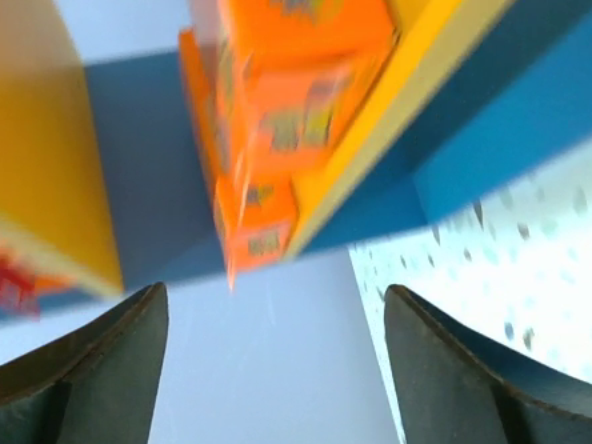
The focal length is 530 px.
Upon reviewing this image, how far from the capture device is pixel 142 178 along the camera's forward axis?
0.42 meters

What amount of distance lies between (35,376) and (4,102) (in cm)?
14.6

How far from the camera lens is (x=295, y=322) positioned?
0.73 metres

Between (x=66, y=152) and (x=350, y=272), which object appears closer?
(x=66, y=152)

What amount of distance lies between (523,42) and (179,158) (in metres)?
0.26

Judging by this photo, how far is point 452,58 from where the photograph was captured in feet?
0.44

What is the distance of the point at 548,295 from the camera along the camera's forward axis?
32.7 centimetres

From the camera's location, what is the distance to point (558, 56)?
0.26 metres

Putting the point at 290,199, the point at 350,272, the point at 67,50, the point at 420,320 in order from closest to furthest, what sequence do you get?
the point at 420,320 → the point at 290,199 → the point at 67,50 → the point at 350,272

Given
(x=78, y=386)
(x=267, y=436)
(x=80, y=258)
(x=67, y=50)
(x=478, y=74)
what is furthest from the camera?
(x=267, y=436)

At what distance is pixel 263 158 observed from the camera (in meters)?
0.19

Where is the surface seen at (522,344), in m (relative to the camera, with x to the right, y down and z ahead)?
(0.157, 0.085, 0.365)

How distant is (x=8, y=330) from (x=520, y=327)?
622mm

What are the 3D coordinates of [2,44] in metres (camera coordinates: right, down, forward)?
(-0.116, -0.070, 0.203)

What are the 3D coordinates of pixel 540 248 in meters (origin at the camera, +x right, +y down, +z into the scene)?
(0.150, 0.017, 0.326)

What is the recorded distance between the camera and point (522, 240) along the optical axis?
34.3cm

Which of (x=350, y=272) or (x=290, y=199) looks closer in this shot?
(x=290, y=199)

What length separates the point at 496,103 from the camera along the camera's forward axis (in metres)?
0.32

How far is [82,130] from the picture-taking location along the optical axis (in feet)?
1.17

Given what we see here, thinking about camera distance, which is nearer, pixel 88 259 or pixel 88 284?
pixel 88 259

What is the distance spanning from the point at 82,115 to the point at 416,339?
327 mm

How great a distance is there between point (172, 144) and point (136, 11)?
0.26m

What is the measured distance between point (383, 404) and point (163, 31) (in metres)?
0.57
